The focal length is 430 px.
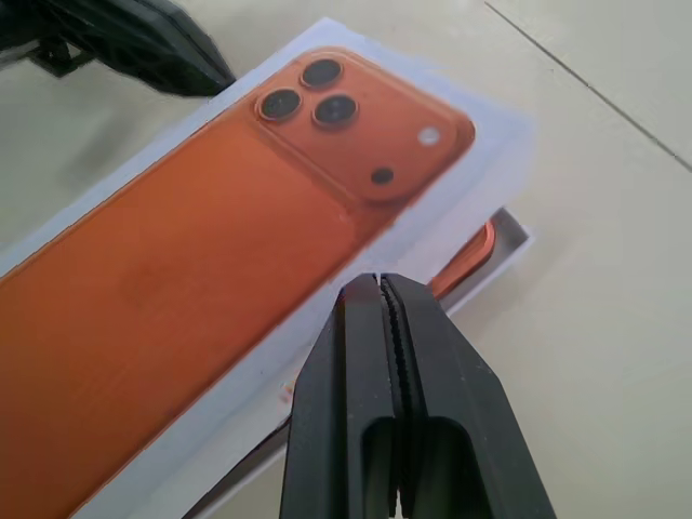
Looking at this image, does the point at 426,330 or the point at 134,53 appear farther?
the point at 134,53

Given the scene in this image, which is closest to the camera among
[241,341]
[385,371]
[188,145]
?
[385,371]

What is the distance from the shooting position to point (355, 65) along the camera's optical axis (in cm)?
14.8

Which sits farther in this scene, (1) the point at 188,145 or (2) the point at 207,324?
(1) the point at 188,145

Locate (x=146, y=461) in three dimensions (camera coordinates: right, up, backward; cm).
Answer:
(-4.4, -4.6, -9.7)

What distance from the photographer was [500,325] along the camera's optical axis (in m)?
0.16

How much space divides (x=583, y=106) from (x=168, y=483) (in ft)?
0.76

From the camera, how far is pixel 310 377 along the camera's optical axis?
6.6 cm

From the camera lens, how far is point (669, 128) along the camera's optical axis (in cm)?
20.1

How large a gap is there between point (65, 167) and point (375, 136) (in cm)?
16.3

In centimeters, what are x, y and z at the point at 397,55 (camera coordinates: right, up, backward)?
(2.0, 7.2, -14.9)

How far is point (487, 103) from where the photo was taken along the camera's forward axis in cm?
13.4

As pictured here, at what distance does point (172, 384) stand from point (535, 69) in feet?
0.74

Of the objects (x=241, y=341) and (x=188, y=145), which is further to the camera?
(x=188, y=145)

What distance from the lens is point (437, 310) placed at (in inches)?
3.05

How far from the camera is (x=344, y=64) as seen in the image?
0.15 m

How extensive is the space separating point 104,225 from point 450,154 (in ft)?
0.34

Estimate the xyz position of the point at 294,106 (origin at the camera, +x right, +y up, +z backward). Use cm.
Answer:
(-1.5, 5.1, -14.3)

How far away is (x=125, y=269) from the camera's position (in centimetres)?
11.7

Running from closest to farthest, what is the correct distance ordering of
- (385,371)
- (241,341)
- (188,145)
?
(385,371)
(241,341)
(188,145)

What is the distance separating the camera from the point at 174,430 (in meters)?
0.10

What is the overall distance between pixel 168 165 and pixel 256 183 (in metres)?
0.03

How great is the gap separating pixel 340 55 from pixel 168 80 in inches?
2.52
